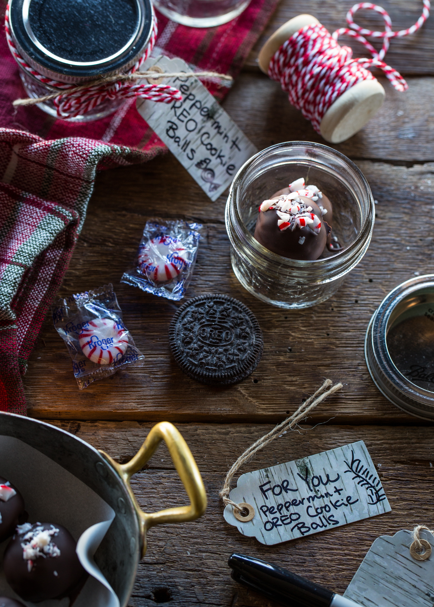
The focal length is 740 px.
est. length of the birch-patterned gift tag at x=309, y=495:
7.2 centimeters
grip width for the glass mason jar with cookie ball at x=343, y=233:
7.1 centimeters
distance from camera to the glass mason jar with cookie ball at x=343, y=233:
36.7 centimeters
d(the jute twine at x=123, y=77, the birch-patterned gift tag at x=309, y=495):
21.2 centimeters
